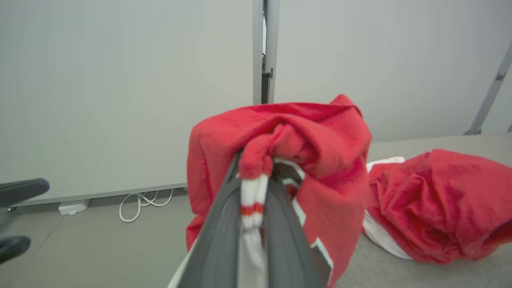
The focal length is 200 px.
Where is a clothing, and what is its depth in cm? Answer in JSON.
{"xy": [440, 205], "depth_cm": 17.9}
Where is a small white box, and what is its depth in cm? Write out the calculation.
Position in the image: (70, 207)
Endpoints: (59, 209), (87, 206)
Span in pixels = √((87 − 59)² + (209 − 206)²) = 28 px
Physical span ≈ 10.2 cm
Depth = focal length × physical span ÷ span in pixels = 200 × 10.2 ÷ 28 = 72.9 cm
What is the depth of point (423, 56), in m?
0.74
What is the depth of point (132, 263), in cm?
58.0
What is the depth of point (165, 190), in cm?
87.1
